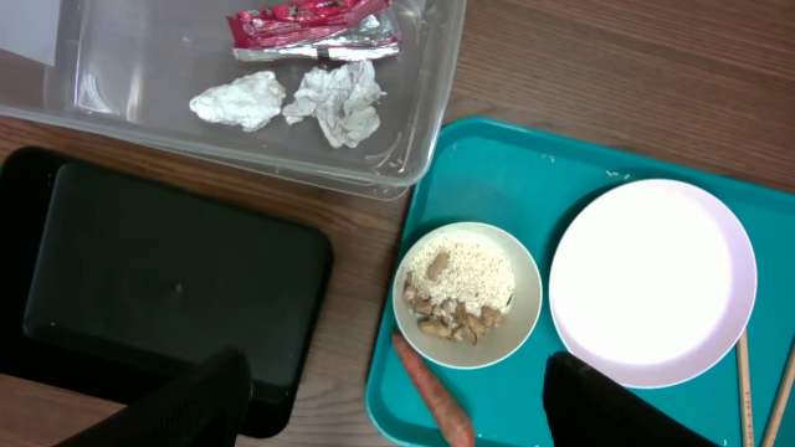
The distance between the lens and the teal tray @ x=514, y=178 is 36.1 cm.
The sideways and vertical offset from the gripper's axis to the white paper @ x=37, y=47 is 27.7 cm to the left and 5.9 cm up.
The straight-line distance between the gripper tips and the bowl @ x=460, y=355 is 25.9 cm.
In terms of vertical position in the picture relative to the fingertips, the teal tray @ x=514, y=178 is further up.
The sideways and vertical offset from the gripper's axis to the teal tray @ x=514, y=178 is 10.4 cm to the right and 4.9 cm down.
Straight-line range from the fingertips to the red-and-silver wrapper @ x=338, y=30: 28.5 cm.
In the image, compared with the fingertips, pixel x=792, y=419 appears lower.
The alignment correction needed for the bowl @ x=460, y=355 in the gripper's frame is 5.2 cm to the right and 17.5 cm down.
